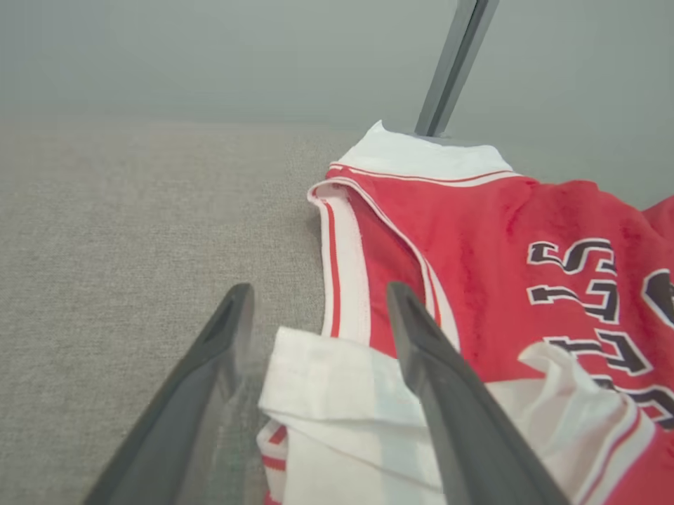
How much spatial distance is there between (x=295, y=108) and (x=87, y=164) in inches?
16.74

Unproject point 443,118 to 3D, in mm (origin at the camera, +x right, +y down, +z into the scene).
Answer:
(208, -260, 673)

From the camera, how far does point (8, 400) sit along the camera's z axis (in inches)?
4.79

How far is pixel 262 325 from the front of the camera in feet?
0.53

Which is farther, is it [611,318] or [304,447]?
[611,318]

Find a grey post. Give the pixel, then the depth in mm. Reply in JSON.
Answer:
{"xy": [451, 70], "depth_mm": 613}

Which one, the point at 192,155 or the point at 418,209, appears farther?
the point at 192,155

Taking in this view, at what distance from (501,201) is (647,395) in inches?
5.54

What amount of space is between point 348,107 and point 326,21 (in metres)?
0.14

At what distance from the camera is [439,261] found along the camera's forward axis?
0.649 ft

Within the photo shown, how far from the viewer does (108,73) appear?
514 mm

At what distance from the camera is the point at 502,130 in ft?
2.33

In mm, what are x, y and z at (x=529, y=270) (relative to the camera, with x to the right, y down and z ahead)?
(116, 11, 205)

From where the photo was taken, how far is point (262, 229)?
20.9 cm

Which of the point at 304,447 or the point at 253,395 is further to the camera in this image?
the point at 253,395

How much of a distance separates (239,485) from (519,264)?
7.46 inches

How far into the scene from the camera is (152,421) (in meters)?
0.06

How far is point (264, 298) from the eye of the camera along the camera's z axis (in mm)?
172
